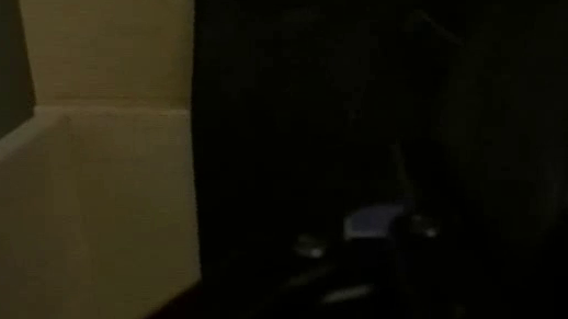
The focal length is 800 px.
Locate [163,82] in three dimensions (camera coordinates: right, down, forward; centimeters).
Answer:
(-7.0, -4.5, 47.2)

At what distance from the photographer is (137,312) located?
53.7 centimetres

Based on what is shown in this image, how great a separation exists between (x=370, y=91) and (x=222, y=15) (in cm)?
9.2

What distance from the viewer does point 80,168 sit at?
501mm

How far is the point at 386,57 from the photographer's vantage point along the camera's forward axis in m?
0.431

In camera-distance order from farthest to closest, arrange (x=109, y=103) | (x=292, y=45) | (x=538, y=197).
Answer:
1. (x=109, y=103)
2. (x=292, y=45)
3. (x=538, y=197)

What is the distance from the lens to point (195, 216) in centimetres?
49.8

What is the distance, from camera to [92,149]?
0.494m

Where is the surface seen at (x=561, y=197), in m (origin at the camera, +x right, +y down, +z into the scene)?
(0.045, 0.006, 0.130)

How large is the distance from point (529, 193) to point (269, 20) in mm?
321

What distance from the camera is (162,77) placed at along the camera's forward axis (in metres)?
0.470

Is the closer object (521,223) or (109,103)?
(521,223)

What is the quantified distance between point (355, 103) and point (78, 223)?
0.193 meters

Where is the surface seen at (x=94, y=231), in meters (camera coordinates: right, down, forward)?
(-0.119, 0.045, 0.518)

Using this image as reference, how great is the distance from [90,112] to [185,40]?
0.077 meters

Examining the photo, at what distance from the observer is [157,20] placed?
0.457 m

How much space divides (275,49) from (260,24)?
0.053 ft

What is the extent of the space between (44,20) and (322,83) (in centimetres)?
16.8

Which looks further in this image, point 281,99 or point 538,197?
point 281,99

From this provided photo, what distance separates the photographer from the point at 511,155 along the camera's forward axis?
133 mm

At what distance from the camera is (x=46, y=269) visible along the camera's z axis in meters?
0.477

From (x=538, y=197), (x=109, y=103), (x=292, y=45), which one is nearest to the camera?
(x=538, y=197)

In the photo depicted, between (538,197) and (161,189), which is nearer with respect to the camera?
(538,197)
